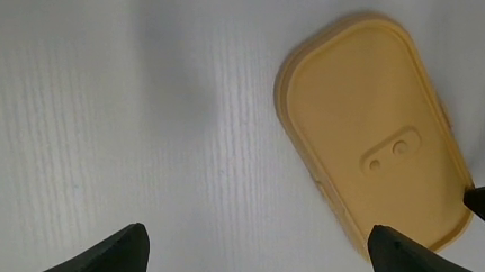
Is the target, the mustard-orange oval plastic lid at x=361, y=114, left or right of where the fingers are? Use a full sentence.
Measured against the claw, the mustard-orange oval plastic lid at x=361, y=114 lies right.
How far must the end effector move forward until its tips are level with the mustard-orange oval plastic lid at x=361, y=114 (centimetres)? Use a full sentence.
The approach depth from the fingertips to the mustard-orange oval plastic lid at x=361, y=114 is about 14.2 centimetres.
